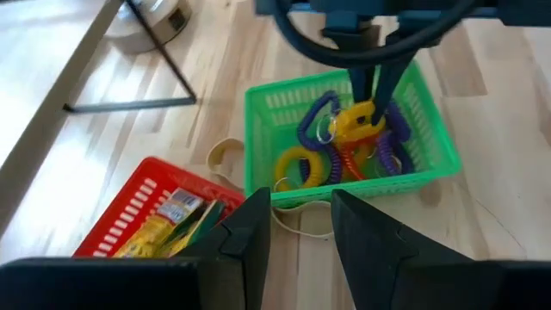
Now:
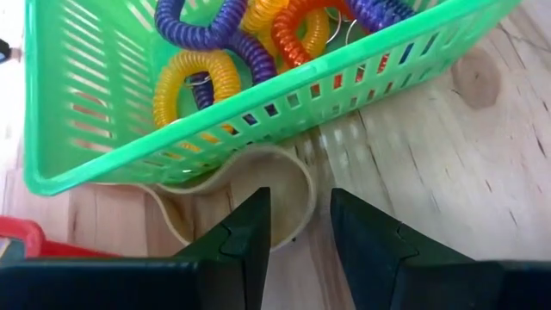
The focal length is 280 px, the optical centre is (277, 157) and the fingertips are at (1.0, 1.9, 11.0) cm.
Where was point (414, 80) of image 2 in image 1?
[401, 191]
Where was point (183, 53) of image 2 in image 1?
[300, 147]
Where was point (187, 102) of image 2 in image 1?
[290, 167]
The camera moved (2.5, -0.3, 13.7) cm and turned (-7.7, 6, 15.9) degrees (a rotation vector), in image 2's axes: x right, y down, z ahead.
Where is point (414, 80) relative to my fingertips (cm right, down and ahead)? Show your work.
Match in image 1: (401, 191)
Lens distortion: small
Without the rotation = (401, 191) rotated by (7.7, -6, -15.9) degrees = (367, 123)
Disparity in x = 367 − 414 = -47 px
Pixels from centre = 367 − 277 = 90 px
Depth = (focal length × move right − pixels from centre × move ahead) ÷ disparity = (280 × 2.5 − 90 × 13.7) ÷ (-47) = (700 − 1233) ÷ (-47) = -533 ÷ (-47) = 11.3 cm
Right of the camera = (x − centre x) × depth ÷ focal length = (414 − 277) × 11.3 ÷ 280 = 5.5 cm
Down from the camera = (y − centre y) × depth ÷ focal length = (80 − 157) × 11.3 ÷ 280 = -3.1 cm
Offset = (right, down, depth) − fingertips = (5.5, -3.1, 11.3) − (1.0, 1.9, 11.0) = (4.5, -5.0, 0.3) cm
Between the fingers? no
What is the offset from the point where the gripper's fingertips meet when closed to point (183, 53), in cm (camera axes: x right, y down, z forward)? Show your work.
Match in image 1: (300, 147)
Lens distortion: small
Without the rotation = (300, 147) rotated by (7.7, -6, -15.9) degrees = (262, 107)
Disparity in x = 262 − 183 = 79 px
Pixels from centre = 262 − 277 = -15 px
Depth = (focal length × move right − pixels from centre × move ahead) ÷ disparity = (280 × 2.5 − (-15) × 13.7) ÷ 79 = (700 − (-205.5)) ÷ 79 = 905.5 ÷ 79 = 11.5 cm
Right of the camera = (x − centre x) × depth ÷ focal length = (183 − 277) × 11.5 ÷ 280 = -3.9 cm
Down from the camera = (y − centre y) × depth ÷ focal length = (53 − 157) × 11.5 ÷ 280 = -4.3 cm
Offset = (right, down, depth) − fingertips = (-3.9, -4.3, 11.5) − (1.0, 1.9, 11.0) = (-4.9, -6.2, 0.5) cm
Between the fingers? no
